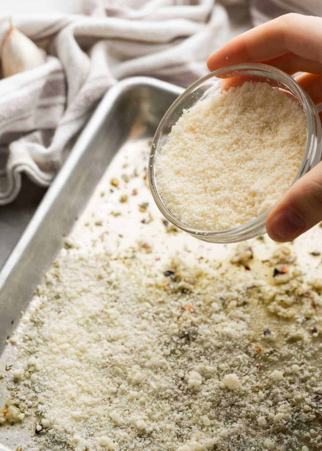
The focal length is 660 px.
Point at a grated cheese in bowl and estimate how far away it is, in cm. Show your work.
Location: (231, 156)
Edge pixels: (171, 211), (293, 100)
Span in the image = √((293 − 171)² + (211 − 100)²) = 165 px
True span ≈ 6.6 cm
Distance = focal length × true span / span in the image = 660 × 6.6 / 165 = 26.4 cm
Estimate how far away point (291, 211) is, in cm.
23.2
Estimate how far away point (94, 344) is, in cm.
30.3
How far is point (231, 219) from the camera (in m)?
0.254
